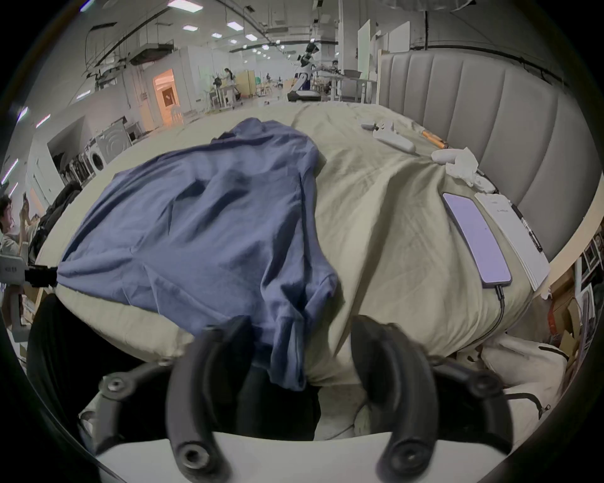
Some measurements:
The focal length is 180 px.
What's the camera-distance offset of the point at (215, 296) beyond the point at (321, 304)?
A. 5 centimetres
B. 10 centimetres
A
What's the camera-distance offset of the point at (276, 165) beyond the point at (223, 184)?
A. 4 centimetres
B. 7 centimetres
A
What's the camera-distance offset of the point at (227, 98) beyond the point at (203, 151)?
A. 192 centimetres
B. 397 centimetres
B
